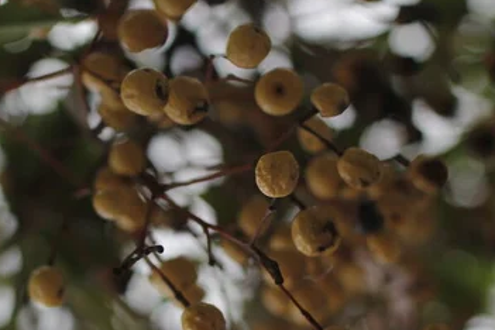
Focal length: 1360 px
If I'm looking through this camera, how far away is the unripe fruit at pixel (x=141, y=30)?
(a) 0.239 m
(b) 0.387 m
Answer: (b)
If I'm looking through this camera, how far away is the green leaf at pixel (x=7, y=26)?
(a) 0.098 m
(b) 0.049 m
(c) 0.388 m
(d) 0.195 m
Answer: (c)
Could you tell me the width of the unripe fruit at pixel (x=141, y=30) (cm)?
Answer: 1.2 cm
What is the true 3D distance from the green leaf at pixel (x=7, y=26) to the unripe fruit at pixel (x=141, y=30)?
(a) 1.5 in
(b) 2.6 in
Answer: (a)
